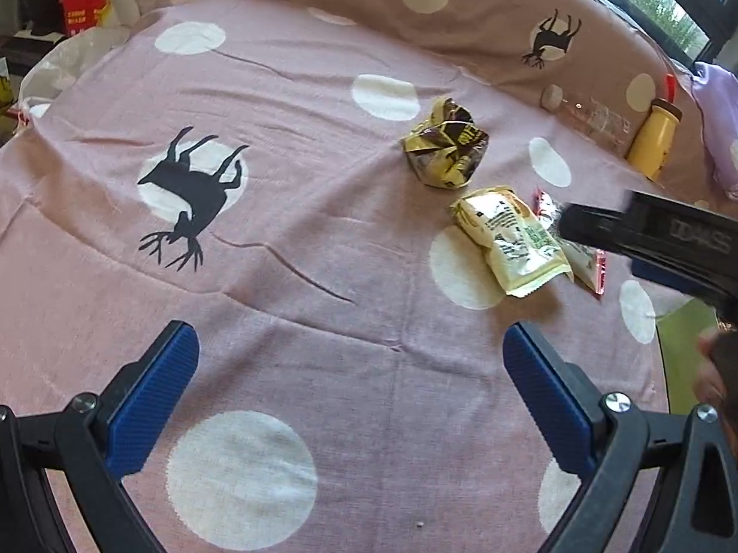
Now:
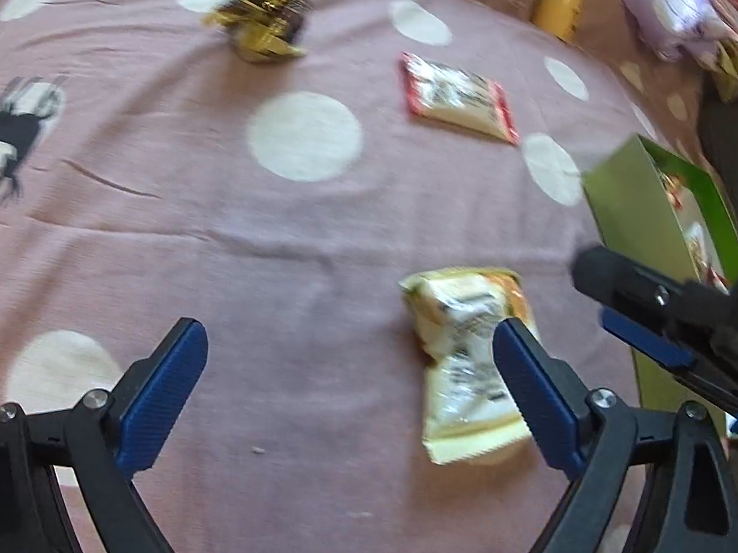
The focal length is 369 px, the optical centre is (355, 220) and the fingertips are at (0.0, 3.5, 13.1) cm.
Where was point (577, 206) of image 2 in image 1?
[651, 345]
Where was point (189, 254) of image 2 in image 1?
[382, 361]
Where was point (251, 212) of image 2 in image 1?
[433, 332]
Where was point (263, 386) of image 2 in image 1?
[432, 476]
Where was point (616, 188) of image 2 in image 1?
[680, 330]
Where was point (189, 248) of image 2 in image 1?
[382, 355]
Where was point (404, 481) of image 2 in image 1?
[513, 551]
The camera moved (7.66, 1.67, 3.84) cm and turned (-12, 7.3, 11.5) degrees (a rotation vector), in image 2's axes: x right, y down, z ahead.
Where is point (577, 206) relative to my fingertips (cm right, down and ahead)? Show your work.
Match in image 1: (651, 345)
Lens distortion: too large to triangulate
Depth ~ 25.2 cm
Right of the camera ~ 17.5 cm
Down from the camera ~ -1.1 cm
Offset = (right, down, depth) - fingertips = (17.5, -1.1, 25.2) - (0.0, 3.5, 13.1) = (17.5, -4.6, 12.1) cm
Between the fingers? no
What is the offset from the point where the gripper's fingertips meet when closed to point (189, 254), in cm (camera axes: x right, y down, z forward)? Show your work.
Match in image 1: (382, 361)
Lens distortion: too large to triangulate
Depth ~ 15.5 cm
Right of the camera ~ -7.5 cm
Down from the camera ~ 1.5 cm
Offset = (right, down, depth) - fingertips = (-7.5, 1.5, 15.5) - (0.0, 3.5, 13.1) = (-7.5, -2.0, 2.4) cm
Between the fingers? no
